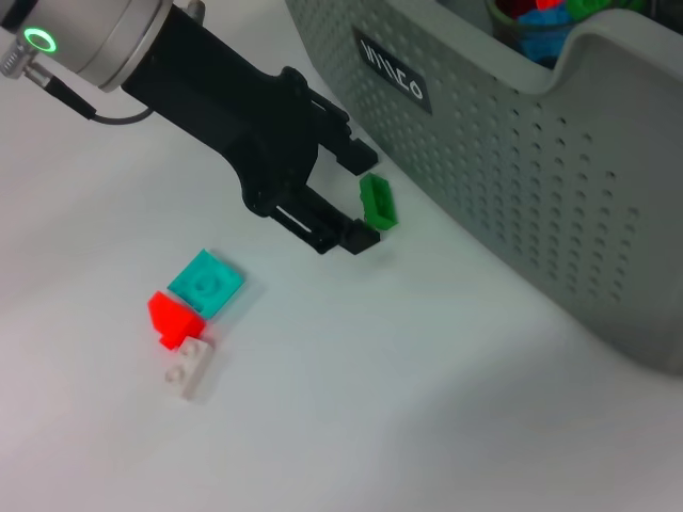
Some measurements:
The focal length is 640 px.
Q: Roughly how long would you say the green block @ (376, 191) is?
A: Roughly 3.3 cm at its longest.
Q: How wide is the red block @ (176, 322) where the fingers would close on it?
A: Maybe 3.0 cm.
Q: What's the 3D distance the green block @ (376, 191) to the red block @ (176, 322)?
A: ~13.5 cm
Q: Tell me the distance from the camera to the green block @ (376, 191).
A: Maybe 37.0 cm.
